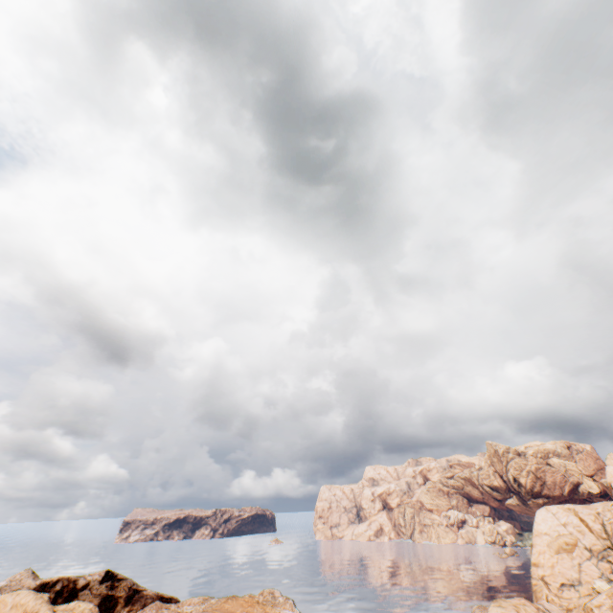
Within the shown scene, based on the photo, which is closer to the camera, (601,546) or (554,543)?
(601,546)

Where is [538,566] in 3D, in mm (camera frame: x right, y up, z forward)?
(54089, -60557, 71375)

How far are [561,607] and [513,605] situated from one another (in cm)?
3732

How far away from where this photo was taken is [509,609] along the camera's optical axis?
136ft

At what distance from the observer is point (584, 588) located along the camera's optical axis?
64.4 m

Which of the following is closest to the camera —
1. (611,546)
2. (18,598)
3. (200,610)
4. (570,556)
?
(200,610)

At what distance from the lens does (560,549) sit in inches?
2785

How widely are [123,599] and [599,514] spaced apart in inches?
4153

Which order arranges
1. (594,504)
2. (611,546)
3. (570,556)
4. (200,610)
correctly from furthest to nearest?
(594,504)
(570,556)
(611,546)
(200,610)

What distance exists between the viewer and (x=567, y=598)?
65000mm

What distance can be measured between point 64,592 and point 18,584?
7.88 m

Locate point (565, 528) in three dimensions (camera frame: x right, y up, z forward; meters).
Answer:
(61.60, -52.72, 72.88)

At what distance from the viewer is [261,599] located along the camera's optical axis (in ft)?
180

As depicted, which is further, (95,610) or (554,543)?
(554,543)

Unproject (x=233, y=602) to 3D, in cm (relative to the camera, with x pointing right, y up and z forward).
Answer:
(-899, -3636, 3759)

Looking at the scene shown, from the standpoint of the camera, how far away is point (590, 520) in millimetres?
69188

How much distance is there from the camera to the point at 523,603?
43062 millimetres

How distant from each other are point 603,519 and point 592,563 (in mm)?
9444

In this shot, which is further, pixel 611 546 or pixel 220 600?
pixel 611 546

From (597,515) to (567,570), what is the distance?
1377cm

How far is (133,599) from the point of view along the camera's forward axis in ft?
218

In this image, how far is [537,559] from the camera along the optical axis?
72.2 meters

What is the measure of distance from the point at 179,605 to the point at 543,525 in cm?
8394
